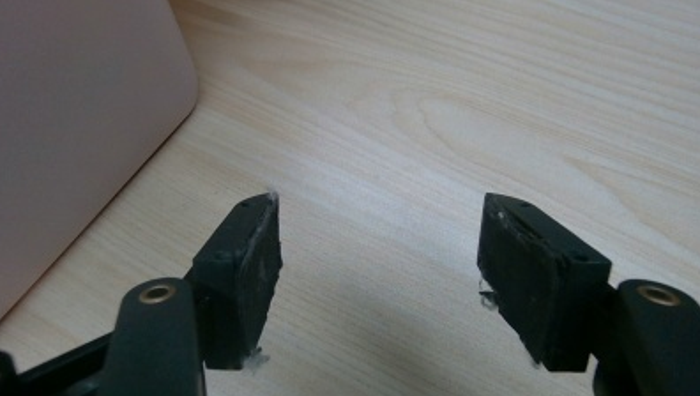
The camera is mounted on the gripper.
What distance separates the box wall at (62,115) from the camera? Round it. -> 5 inches.
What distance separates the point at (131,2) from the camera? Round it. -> 5 inches.
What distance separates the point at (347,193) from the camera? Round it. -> 6 inches.
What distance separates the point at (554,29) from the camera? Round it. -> 8 inches.
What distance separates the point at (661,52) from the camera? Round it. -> 8 inches.
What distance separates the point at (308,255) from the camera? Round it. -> 6 inches.
